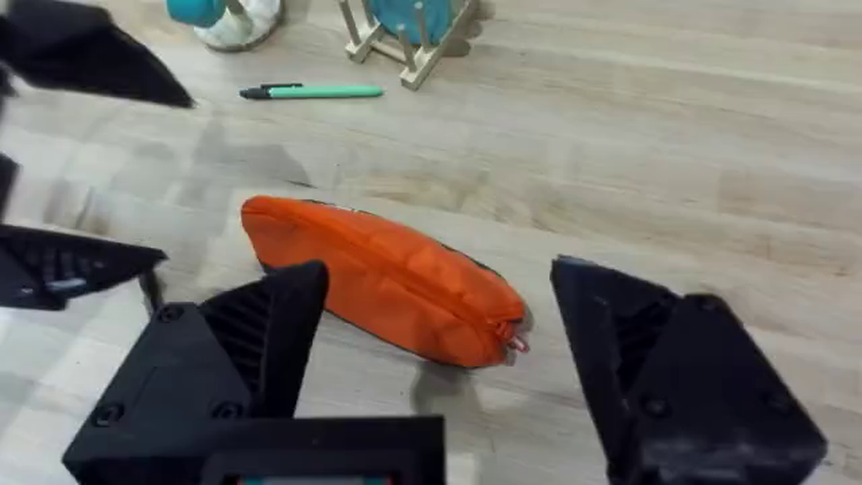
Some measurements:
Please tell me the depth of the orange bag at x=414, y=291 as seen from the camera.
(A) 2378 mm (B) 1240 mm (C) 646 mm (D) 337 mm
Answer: D
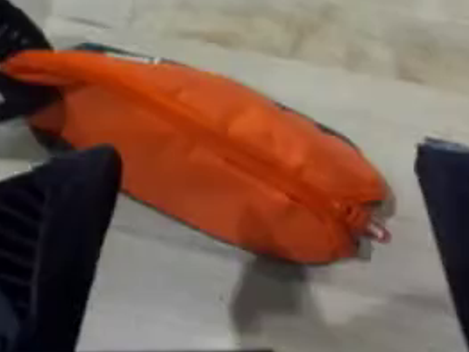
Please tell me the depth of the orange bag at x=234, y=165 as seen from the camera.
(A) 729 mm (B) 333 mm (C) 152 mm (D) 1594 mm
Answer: B
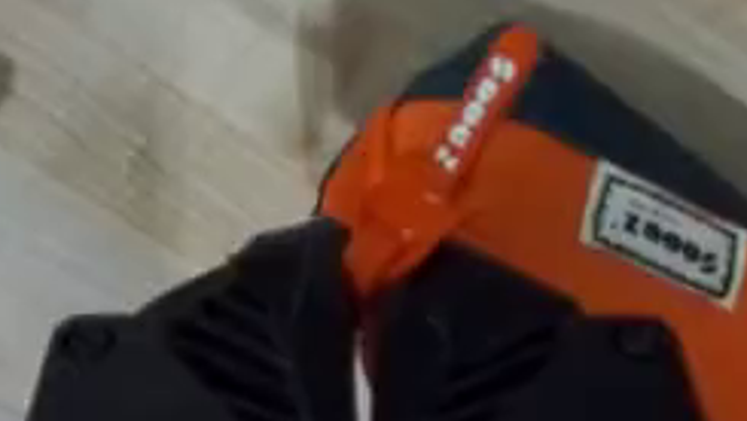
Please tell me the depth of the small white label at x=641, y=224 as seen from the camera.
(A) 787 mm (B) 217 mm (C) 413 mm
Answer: B
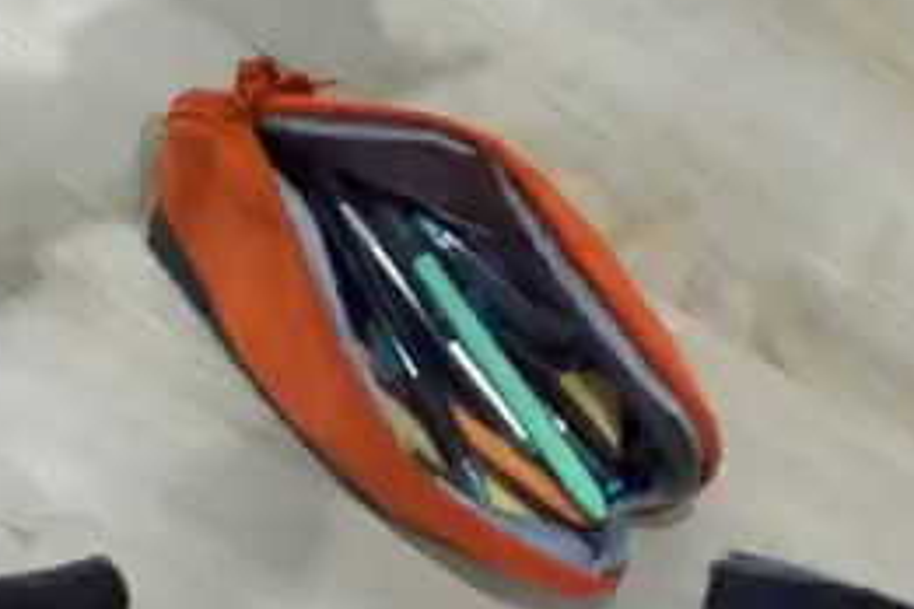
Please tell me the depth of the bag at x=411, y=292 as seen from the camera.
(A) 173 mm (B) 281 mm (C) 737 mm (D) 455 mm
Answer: D
